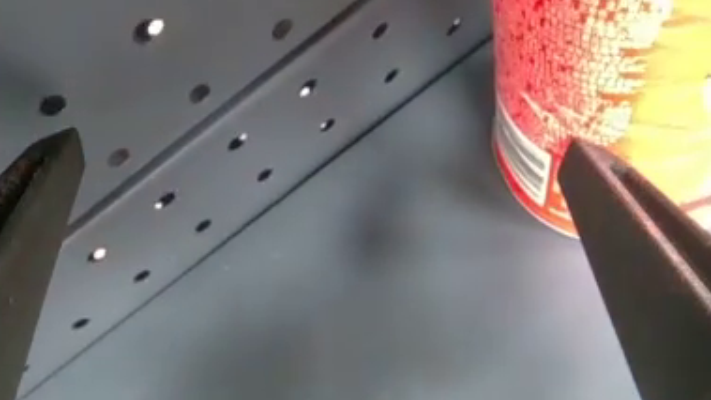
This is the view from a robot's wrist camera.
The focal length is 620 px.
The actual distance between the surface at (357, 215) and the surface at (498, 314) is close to two inches.
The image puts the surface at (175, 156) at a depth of six inches.
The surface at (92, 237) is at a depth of six inches.
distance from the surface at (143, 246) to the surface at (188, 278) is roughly one inch
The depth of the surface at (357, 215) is eight inches.
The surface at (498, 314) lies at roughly seven inches from the camera.
